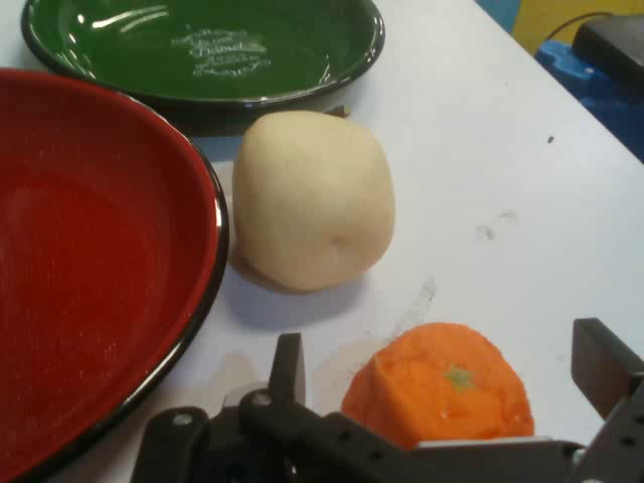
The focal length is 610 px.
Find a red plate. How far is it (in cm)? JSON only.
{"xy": [90, 263], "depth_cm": 26.7}
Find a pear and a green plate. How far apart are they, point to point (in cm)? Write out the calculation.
Pear: pixel (313, 198), depth ≈ 23.1 cm
Green plate: pixel (200, 49), depth ≈ 41.3 cm
Gap across the image ≈ 13.8 cm
Depth gap = 41.3 − 23.1 = 18.2 cm
Straight-line distance = √(gap across the image² + depth gap²) = √(13.8² + 18.2²) = 22.8 cm
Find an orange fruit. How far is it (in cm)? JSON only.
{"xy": [443, 392], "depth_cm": 18.6}
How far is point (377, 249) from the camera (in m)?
0.26
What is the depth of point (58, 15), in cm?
38.4
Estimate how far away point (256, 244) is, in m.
0.24
